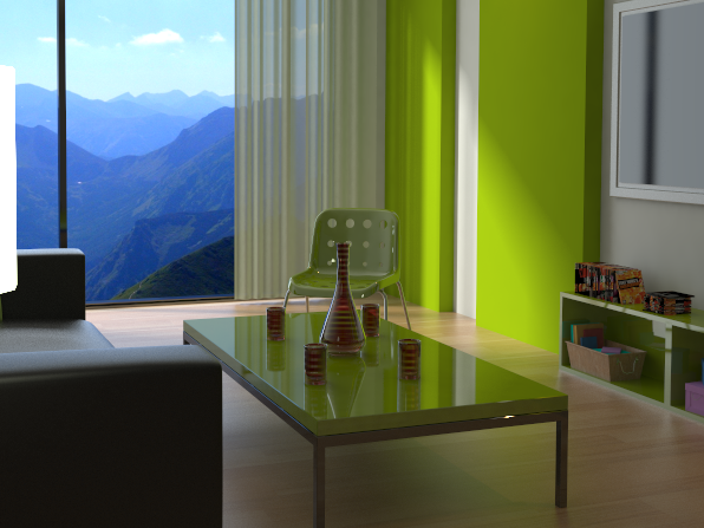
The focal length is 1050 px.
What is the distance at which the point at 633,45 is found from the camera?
4.86 m

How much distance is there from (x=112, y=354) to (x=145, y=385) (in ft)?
0.45

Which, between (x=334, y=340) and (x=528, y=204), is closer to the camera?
(x=334, y=340)

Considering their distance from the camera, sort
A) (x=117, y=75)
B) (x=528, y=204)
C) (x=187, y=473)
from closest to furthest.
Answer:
(x=187, y=473), (x=528, y=204), (x=117, y=75)

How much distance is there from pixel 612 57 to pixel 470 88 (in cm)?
152

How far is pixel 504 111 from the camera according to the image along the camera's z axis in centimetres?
587

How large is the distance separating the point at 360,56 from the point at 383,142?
2.15 ft

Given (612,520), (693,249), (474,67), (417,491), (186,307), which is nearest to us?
(612,520)

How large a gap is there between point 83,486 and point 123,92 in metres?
11.0

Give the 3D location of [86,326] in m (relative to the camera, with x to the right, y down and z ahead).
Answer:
(-1.06, 0.25, 4.24)

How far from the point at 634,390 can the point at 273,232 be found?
10.2ft

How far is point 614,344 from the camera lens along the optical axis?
16.6ft

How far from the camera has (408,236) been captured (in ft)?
23.5

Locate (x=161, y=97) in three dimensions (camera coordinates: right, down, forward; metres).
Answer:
(-2.36, -2.06, 12.84)

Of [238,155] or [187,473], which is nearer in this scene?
[187,473]

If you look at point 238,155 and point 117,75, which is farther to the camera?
point 117,75

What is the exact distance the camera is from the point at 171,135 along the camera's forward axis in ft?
42.4

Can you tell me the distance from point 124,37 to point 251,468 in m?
10.0

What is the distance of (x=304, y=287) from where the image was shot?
4.99 metres

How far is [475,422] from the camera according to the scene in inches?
122

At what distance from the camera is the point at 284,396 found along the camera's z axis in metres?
3.18

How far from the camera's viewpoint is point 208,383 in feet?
7.70

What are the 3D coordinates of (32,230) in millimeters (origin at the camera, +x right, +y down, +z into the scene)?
(-3840, -401, 12618)
